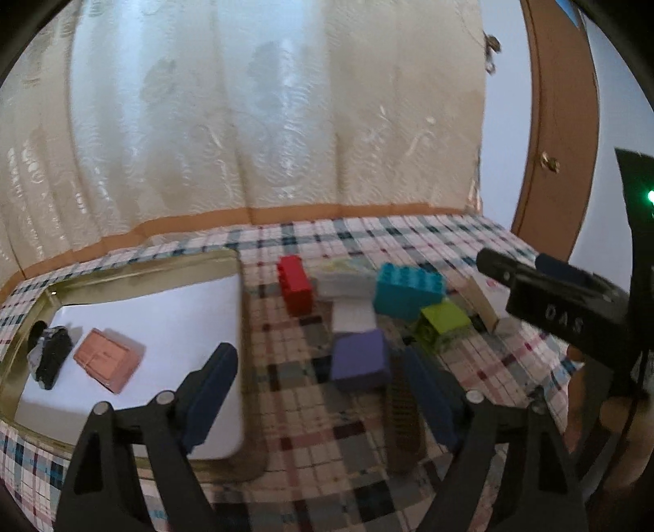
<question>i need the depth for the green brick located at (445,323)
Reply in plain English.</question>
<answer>The green brick located at (445,323) appears at a camera distance of 0.184 m.</answer>
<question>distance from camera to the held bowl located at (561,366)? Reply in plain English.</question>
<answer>I don't see any held bowl in this image.</answer>
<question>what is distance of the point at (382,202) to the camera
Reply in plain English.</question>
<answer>Seen from the camera, the point at (382,202) lies at a depth of 0.425 m.</answer>
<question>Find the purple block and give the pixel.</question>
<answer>(359,360)</answer>
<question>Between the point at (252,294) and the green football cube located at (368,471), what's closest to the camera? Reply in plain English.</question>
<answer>I don't see the green football cube anywhere in the frame.</answer>
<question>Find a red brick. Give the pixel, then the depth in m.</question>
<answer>(294,284), 0.224 m</answer>
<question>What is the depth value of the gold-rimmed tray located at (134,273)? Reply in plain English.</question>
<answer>From where the picture was taken, the gold-rimmed tray located at (134,273) is about 0.221 m away.</answer>
